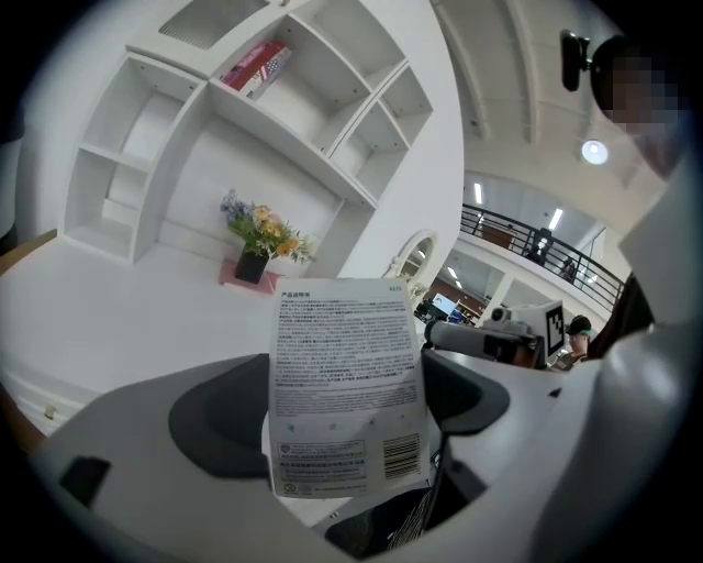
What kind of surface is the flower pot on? A white desktop under shelves
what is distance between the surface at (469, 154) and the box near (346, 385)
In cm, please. approximately 582.0 cm
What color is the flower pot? The flower pot is black.
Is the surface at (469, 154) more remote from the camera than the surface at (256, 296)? yes
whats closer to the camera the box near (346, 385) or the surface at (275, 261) the box near (346, 385)
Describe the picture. A fisheye view shows a gripper holding a white package printed with Chinese text and a barcode, in front of a white desk with shelves and a pot of colorful flowers, with a person at the right and an upper-level railing in the background.
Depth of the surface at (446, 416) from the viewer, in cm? approximately 6.3 cm
